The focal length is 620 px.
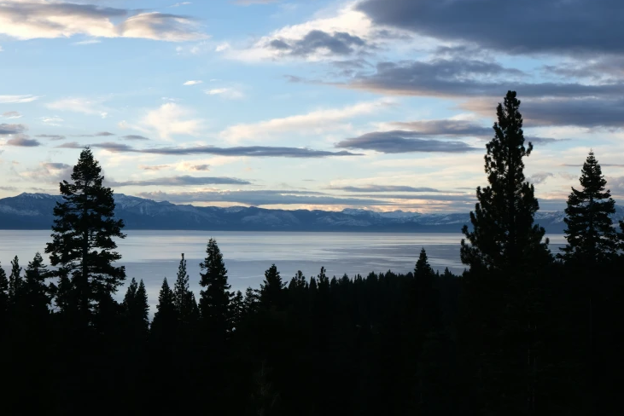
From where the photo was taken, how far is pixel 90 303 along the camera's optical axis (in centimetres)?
3095

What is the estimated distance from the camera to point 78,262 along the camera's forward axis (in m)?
31.2

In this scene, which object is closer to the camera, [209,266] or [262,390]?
[262,390]

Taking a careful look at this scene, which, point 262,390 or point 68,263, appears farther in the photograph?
point 68,263

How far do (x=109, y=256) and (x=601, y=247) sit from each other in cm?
3269

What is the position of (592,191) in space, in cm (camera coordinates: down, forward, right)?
(-120, 4450, 2020)

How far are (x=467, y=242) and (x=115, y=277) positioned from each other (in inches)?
679

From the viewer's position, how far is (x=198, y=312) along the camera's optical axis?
61286mm

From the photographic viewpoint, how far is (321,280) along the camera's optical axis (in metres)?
78.2

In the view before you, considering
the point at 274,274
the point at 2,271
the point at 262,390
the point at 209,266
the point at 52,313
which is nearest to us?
the point at 262,390

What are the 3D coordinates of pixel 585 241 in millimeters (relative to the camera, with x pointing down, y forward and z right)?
(2382, 43690, 19295)

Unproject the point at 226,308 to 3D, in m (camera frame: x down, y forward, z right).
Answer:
(8.53, 52.90, -7.25)

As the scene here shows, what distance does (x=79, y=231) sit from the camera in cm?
3019

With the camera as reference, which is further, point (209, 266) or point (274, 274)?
point (209, 266)

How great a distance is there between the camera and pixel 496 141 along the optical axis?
2807 centimetres

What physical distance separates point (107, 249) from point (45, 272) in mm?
3431

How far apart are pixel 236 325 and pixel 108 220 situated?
19697mm

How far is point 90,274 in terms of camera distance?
99.4ft

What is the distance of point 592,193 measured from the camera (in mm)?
44502

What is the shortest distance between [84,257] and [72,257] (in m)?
0.60

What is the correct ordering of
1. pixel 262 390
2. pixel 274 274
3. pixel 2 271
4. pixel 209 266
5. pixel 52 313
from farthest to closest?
pixel 2 271 → pixel 209 266 → pixel 274 274 → pixel 52 313 → pixel 262 390

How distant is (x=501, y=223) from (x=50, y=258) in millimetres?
21289

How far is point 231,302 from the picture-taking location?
5806 centimetres
